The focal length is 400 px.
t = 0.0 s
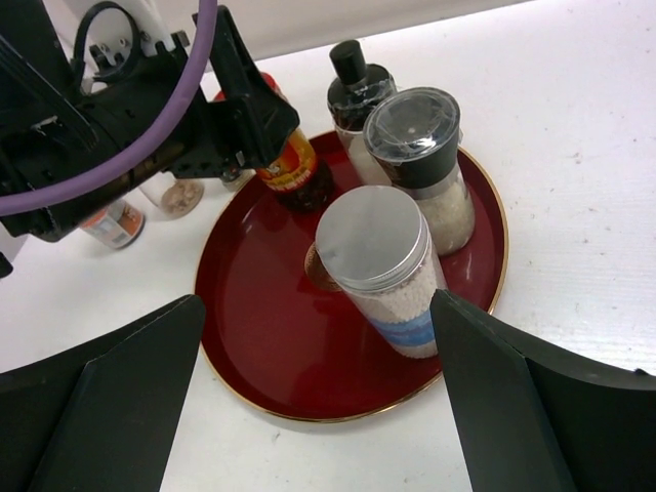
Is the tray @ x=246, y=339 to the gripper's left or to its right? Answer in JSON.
{"answer": "left"}
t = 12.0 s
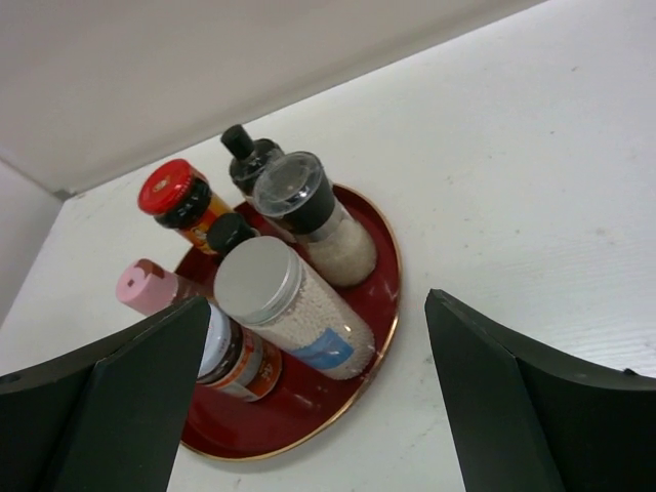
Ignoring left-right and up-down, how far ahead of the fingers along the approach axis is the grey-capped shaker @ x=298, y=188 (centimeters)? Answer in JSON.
{"answer_cm": 14.9}
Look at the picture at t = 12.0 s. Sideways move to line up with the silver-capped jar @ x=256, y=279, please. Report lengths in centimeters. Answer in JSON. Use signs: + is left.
{"left_cm": 4.0}
